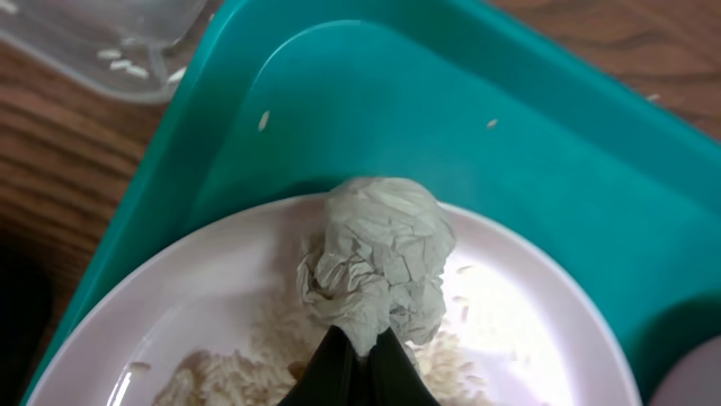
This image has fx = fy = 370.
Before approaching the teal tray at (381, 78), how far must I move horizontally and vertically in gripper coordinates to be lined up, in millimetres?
The sideways and vertical offset from the gripper's axis to the teal tray at (381, 78) is 7 millimetres right and 56 millimetres up.
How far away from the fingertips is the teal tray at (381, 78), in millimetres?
The fingertips are 82 millimetres from the teal tray at (381, 78).
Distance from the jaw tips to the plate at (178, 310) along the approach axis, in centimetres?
Approx. 1.5 centimetres.
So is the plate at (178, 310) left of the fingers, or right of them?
I'm going with left.
